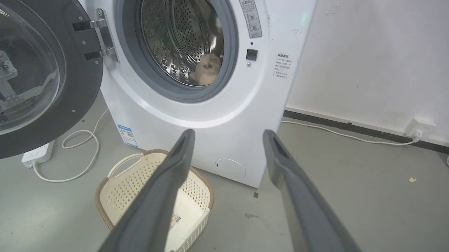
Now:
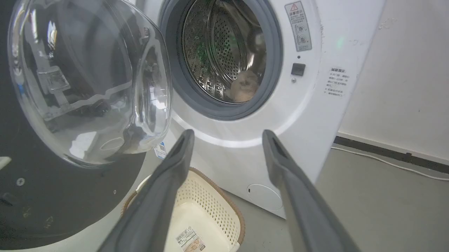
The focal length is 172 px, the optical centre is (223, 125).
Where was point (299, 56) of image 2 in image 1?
[251, 43]
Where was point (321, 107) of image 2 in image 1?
[271, 88]
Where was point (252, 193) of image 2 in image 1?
[220, 166]
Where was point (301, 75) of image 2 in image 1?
[255, 59]
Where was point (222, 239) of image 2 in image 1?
[195, 209]
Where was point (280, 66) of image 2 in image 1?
[236, 52]
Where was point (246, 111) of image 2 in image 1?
[209, 93]
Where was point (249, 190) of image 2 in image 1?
[217, 165]
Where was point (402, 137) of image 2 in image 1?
[345, 109]
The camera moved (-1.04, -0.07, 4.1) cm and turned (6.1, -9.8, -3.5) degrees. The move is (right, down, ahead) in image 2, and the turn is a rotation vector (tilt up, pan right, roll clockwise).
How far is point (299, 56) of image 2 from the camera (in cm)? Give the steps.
Same point in image 1: (251, 43)
Lens distortion: small
Corrected for the turn = (251, 43) rotated by (-6.1, 9.8, 3.5) degrees = (285, 64)
Disparity in x = 285 - 299 = -14 px
Pixels from centre = 285 - 223 = 62 px
Depth = (focal length * move right - pixels from centre * move ahead) / disparity = (172 * (-1.04) - 62 * 4.1) / (-14) = (-178.88 - 254.2) / (-14) = -433.08 / (-14) = 30.9 cm
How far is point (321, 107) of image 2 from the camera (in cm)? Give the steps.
Same point in image 1: (271, 88)
Lens distortion: small
Corrected for the turn = (271, 88) rotated by (-6.1, 9.8, 3.5) degrees = (305, 109)
Disparity in x = 305 - 321 = -16 px
Pixels from centre = 305 - 223 = 82 px
Depth = (focal length * move right - pixels from centre * move ahead) / disparity = (172 * (-1.04) - 82 * 4.1) / (-16) = (-178.88 - 336.2) / (-16) = -515.08 / (-16) = 32.2 cm
